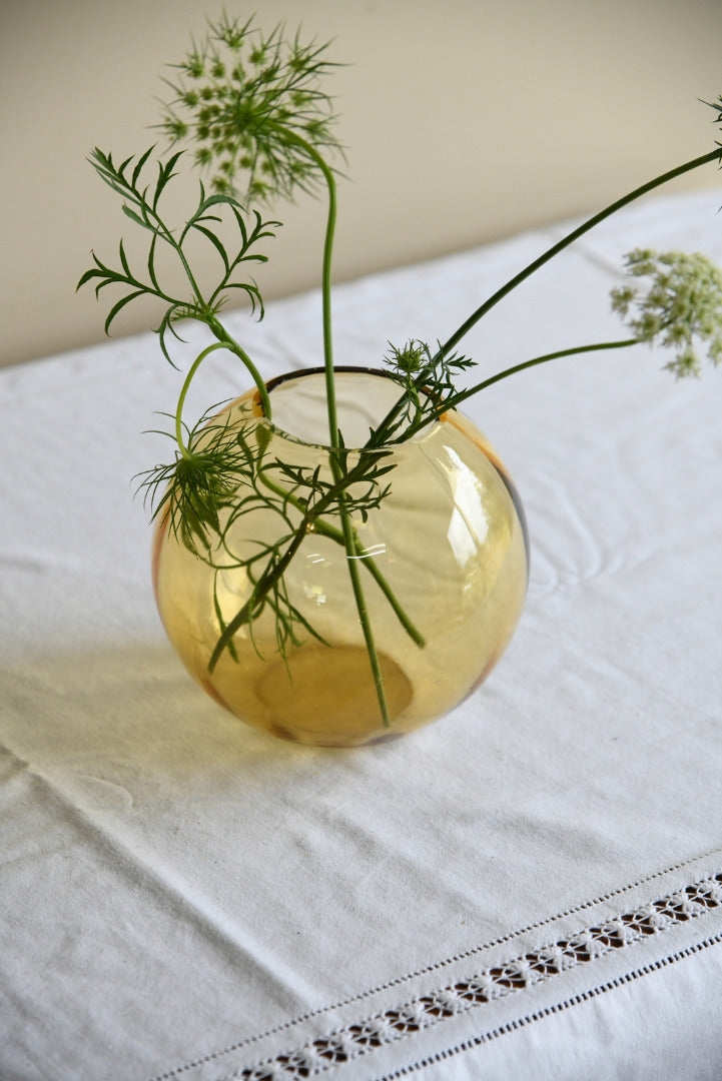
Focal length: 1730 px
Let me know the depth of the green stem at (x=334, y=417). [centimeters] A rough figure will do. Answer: Close to 69 cm.
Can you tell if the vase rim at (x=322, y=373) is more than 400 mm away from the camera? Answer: Yep.
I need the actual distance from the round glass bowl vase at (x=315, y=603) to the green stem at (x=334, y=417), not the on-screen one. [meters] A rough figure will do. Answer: They're about 0.07 m apart.
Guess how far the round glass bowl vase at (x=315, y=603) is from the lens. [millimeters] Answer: That's 691 mm.
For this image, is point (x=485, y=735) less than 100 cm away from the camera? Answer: Yep.
